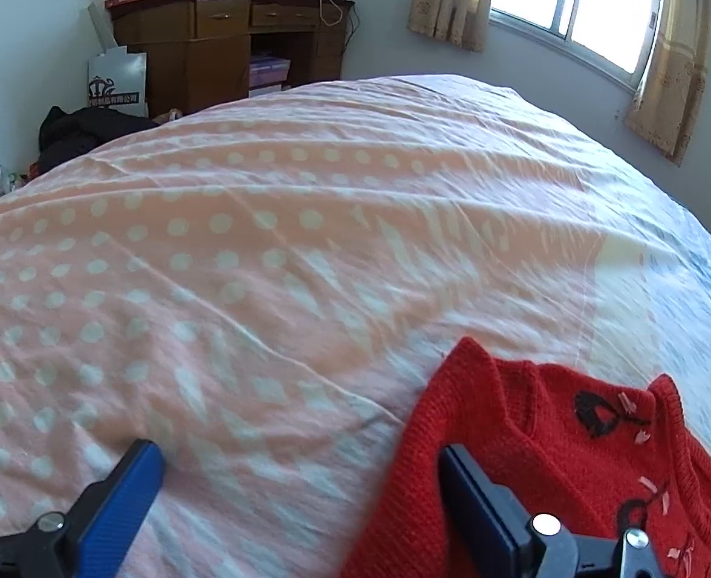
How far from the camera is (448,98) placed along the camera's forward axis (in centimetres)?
52.4

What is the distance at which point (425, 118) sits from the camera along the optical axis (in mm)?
349

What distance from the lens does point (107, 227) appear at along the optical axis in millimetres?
139

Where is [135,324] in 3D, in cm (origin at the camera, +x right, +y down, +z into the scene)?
(-7.5, 1.1, 11.0)

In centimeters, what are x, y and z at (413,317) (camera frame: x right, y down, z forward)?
(2.3, 1.1, 14.6)

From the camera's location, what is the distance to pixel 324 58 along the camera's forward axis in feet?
5.648

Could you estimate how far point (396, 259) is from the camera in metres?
0.163

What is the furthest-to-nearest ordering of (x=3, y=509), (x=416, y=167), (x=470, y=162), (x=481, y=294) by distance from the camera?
(x=470, y=162) > (x=416, y=167) > (x=481, y=294) > (x=3, y=509)

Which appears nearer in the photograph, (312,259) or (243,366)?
(243,366)

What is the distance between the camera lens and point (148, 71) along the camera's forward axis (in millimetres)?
1156

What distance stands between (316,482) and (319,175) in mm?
153

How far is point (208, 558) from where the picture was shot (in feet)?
0.230

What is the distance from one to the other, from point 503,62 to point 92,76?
190.2 cm

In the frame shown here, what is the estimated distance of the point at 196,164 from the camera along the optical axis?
0.193 meters

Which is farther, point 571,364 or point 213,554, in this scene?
point 571,364

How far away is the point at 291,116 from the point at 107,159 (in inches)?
6.02

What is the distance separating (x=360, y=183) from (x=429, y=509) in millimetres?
159

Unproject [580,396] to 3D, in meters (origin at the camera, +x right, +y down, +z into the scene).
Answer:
(0.105, 0.043, 0.140)

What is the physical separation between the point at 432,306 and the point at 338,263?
43 mm

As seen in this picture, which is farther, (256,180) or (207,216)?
(256,180)

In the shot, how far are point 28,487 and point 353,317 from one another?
12.6 centimetres

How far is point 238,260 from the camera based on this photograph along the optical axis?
14.0 centimetres

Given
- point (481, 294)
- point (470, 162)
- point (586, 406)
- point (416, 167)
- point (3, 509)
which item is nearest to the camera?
point (3, 509)
